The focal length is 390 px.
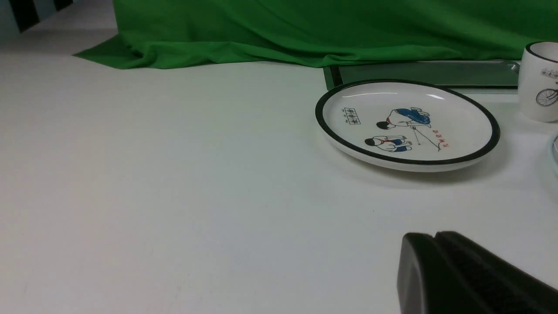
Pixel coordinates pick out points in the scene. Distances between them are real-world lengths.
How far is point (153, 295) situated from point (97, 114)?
0.938ft

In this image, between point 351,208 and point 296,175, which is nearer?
point 351,208

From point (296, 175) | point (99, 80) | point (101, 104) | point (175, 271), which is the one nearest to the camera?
point (175, 271)

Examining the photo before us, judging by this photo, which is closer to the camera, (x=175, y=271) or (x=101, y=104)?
(x=175, y=271)

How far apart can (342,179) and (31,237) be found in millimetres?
264

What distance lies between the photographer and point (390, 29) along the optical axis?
599 millimetres

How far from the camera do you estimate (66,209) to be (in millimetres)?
336

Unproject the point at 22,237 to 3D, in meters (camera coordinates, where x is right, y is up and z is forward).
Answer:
(-0.202, -0.059, 0.310)

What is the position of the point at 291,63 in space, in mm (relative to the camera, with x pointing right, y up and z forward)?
(18, 153, 610)

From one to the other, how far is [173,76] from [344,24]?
26.6cm

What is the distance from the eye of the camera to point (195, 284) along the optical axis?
273 millimetres

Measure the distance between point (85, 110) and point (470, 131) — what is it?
17.46 inches

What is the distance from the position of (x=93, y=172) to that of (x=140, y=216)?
0.288 ft

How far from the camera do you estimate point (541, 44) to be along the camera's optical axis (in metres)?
0.458

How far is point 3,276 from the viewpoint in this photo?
27.9 centimetres

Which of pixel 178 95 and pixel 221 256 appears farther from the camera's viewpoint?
pixel 178 95

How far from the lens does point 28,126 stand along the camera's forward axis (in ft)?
1.481

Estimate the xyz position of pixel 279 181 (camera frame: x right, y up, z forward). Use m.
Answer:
(-0.001, -0.019, 0.367)

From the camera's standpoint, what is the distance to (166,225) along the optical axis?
320 millimetres

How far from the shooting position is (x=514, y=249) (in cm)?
29.8

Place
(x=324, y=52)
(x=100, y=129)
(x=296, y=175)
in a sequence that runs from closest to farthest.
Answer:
1. (x=296, y=175)
2. (x=100, y=129)
3. (x=324, y=52)

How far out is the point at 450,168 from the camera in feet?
1.167

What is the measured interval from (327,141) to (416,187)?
4.25 inches
